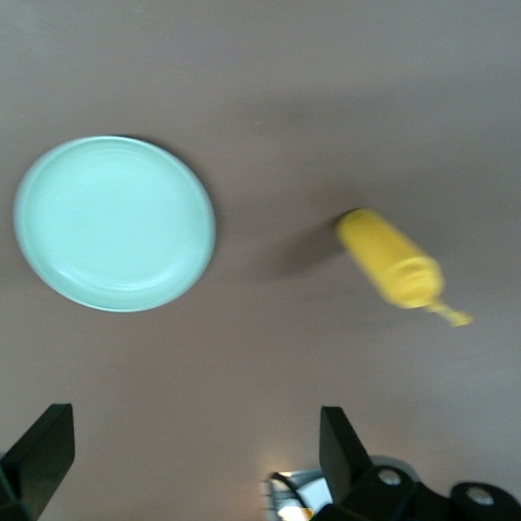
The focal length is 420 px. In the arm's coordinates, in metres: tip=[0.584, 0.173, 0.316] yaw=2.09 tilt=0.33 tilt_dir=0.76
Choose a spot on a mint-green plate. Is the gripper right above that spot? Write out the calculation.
Mint-green plate: at (114, 223)
Where the gripper would land: (191, 196)
Offset right in the picture: about -0.085 m
Offset up in the picture: about -0.031 m
Picture right, in the arm's axes = (cos(yaw), sin(yaw)) = (cos(2.09), sin(2.09)) = (-0.496, 0.868)
Picture up, in the arm's axes = (-sin(yaw), cos(yaw)) = (-0.868, -0.496)
Move = offset right * picture right + offset up * picture up = -0.085 * (-0.496, 0.868) + (-0.031) * (-0.868, -0.496) = (0.069, -0.058) m
New position = tip + move = (0.584, 0.173) + (0.069, -0.058) = (0.653, 0.115) m
Distance to move = sqrt(0.069^2 + (-0.058)^2) = 0.090 m
Lined up (within 0.02 m)? 0.090 >= 0.02, so no
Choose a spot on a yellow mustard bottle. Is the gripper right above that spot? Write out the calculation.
Yellow mustard bottle: at (391, 258)
Where the gripper would land: (191, 196)
Offset right in the picture: about 0.177 m
Offset up in the picture: about -0.035 m
Picture right, in the arm's axes = (cos(yaw), sin(yaw)) = (cos(2.09), sin(2.09)) = (-0.496, 0.868)
Picture up, in the arm's axes = (-sin(yaw), cos(yaw)) = (-0.868, -0.496)
Move = offset right * picture right + offset up * picture up = 0.177 * (-0.496, 0.868) + (-0.035) * (-0.868, -0.496) = (-0.057, 0.171) m
New position = tip + move = (0.584, 0.173) + (-0.057, 0.171) = (0.527, 0.344) m
Distance to move = sqrt((-0.057)^2 + 0.171^2) = 0.180 m
Lined up (within 0.02 m)? 0.180 >= 0.02, so no
